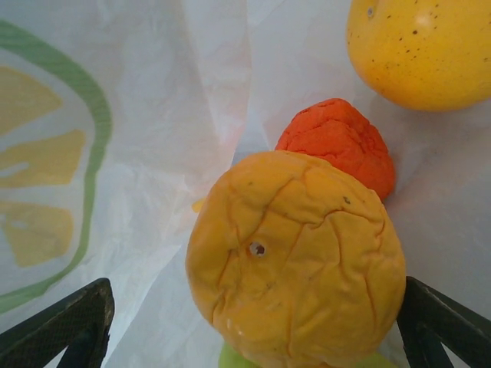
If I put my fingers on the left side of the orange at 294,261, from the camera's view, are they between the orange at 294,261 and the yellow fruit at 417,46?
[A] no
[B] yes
A

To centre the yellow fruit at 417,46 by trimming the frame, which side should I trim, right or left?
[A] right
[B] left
B

